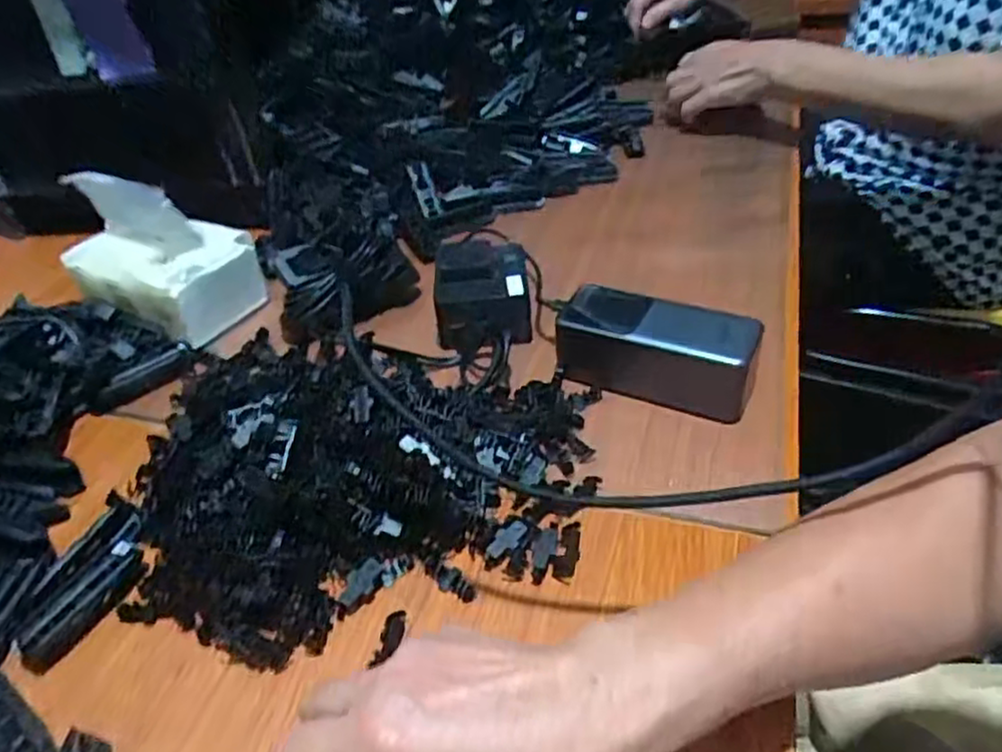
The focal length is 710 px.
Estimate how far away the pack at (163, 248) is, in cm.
57.2
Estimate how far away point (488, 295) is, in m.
0.515
